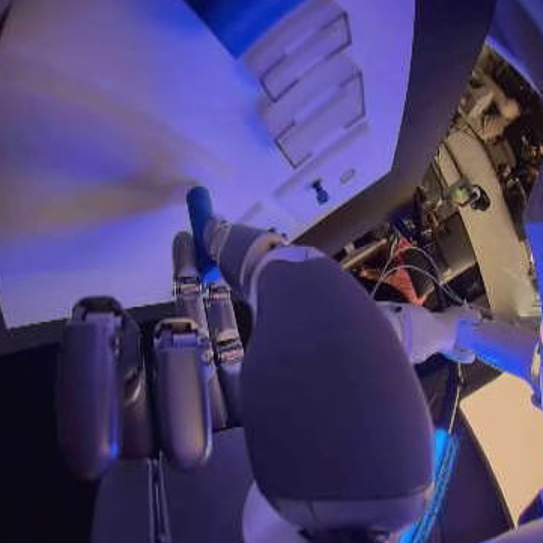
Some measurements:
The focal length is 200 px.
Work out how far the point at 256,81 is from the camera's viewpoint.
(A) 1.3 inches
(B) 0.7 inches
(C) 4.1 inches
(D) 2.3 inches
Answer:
C
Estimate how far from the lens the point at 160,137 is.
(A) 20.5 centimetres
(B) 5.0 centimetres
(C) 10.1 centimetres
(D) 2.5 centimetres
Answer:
C
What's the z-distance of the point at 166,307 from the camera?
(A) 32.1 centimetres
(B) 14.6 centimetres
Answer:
A
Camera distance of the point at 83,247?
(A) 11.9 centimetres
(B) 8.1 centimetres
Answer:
A
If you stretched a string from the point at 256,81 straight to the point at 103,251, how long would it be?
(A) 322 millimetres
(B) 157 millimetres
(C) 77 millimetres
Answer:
B
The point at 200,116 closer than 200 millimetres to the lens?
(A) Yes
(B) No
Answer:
A
